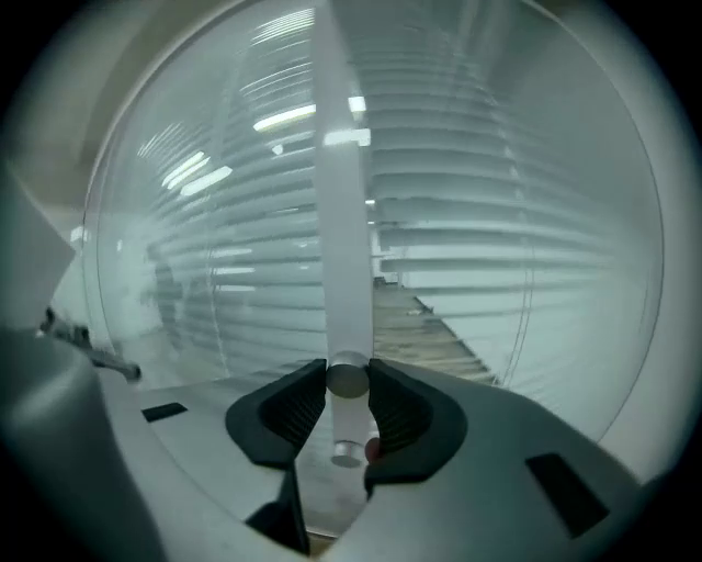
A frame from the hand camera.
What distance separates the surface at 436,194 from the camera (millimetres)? 115 mm
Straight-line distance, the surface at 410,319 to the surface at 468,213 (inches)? 3.9 in
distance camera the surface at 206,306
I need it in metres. 0.166 m
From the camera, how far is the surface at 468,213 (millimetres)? 114 mm
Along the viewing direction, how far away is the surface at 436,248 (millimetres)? 121 mm
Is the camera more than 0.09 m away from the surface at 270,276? yes
